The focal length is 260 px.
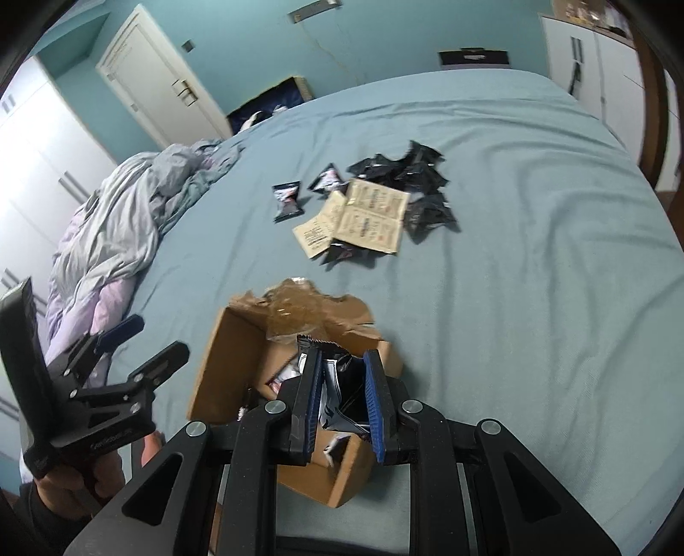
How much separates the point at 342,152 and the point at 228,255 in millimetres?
292

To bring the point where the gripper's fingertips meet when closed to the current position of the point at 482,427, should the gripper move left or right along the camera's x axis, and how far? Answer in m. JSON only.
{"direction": "right", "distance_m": 0.040}

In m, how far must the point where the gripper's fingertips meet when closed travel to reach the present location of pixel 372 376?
0.037

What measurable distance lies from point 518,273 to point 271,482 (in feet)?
0.904

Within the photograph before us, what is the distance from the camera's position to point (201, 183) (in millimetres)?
671

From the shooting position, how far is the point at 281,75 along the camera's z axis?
1.322m

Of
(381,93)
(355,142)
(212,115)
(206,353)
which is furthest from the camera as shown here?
(212,115)

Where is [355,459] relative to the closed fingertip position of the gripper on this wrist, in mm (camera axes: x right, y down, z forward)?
(8, 75, 20)

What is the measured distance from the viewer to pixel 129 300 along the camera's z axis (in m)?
0.554

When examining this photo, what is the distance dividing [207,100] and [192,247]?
6.297ft

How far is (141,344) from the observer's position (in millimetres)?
431

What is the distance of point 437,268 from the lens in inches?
10.66

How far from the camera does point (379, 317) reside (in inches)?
10.68

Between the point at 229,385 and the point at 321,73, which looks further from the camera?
the point at 321,73

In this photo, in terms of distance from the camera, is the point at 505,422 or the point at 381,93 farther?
the point at 381,93

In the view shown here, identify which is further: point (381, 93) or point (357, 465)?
point (381, 93)

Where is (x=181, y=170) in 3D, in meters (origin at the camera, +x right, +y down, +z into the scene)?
(-0.508, -0.384, 0.660)

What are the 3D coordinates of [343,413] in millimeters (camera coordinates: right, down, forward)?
(1, 53, 106)

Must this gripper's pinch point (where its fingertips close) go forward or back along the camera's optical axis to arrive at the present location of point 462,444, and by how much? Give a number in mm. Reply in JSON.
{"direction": "back", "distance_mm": 68}

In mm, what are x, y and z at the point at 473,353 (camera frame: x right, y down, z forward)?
(119, 56, 215)

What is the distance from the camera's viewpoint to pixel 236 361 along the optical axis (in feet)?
0.882

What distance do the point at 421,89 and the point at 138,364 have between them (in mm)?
928

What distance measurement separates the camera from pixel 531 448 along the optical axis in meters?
0.149

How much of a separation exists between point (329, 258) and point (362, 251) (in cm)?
4.1

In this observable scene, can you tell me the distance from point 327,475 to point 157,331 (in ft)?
1.400

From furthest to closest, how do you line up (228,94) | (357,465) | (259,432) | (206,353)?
(228,94)
(206,353)
(357,465)
(259,432)

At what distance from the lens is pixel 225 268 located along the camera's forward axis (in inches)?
16.49
